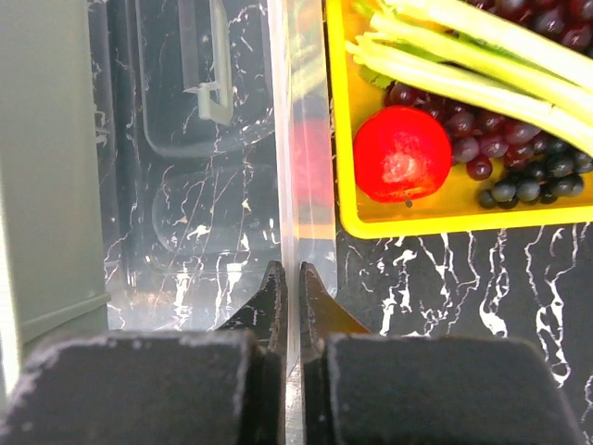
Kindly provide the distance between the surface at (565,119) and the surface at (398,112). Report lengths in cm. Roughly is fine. 11 cm
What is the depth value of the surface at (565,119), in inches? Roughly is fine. 10 in
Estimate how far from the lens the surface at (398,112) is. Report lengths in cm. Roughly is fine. 27 cm
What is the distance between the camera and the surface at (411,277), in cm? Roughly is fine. 33 cm
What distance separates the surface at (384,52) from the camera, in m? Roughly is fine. 0.28 m
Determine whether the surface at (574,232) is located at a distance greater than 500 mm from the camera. No
